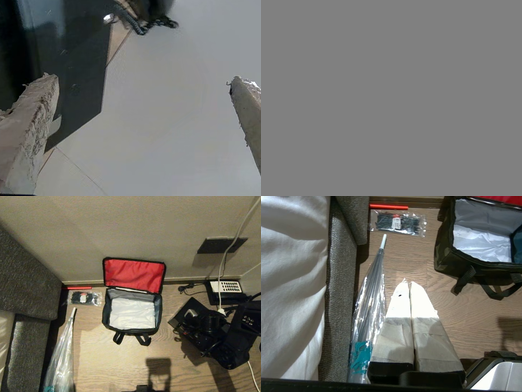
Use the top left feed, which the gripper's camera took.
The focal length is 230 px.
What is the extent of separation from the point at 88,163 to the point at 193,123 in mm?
252

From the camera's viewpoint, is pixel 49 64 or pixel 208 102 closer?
pixel 49 64

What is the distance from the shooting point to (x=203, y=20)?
495mm

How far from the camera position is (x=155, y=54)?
1.695 feet

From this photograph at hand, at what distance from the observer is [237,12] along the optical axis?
0.473 metres

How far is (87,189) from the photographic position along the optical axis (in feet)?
1.696

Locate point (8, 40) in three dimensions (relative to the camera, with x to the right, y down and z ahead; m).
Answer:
(-0.072, -0.034, 0.133)

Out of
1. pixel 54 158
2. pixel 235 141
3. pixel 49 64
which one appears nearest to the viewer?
pixel 49 64

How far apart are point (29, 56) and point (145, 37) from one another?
0.413 m

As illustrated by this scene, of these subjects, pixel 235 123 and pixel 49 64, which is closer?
pixel 49 64

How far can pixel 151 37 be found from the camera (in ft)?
1.730

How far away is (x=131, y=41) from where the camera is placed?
21.28 inches

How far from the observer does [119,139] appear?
51.0 centimetres

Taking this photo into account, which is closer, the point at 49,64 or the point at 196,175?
the point at 49,64

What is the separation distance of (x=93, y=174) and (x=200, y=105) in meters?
0.280

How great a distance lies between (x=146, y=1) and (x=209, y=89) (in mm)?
211

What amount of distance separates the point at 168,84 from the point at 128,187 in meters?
0.234

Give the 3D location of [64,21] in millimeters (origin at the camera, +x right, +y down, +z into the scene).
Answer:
(-44, -50, 150)

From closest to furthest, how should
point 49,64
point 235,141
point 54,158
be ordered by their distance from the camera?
point 49,64
point 235,141
point 54,158

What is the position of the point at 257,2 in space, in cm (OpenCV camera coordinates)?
(25.5, -19.1, 46.2)

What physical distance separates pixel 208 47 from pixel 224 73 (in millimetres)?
65

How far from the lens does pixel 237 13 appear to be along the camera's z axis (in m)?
0.473

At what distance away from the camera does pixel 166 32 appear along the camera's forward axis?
20.38 inches
